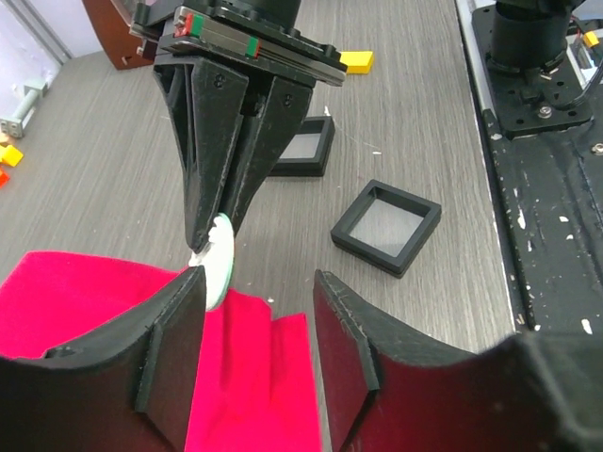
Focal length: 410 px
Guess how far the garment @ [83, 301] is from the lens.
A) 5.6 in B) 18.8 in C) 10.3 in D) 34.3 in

C) 10.3 in

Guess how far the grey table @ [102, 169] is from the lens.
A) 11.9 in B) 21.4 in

B) 21.4 in

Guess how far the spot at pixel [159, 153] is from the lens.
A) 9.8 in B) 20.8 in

B) 20.8 in

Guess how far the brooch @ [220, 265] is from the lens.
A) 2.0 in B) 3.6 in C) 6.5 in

C) 6.5 in

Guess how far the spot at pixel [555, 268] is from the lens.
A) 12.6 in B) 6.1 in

A) 12.6 in

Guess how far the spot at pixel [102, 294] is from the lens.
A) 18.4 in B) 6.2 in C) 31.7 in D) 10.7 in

D) 10.7 in

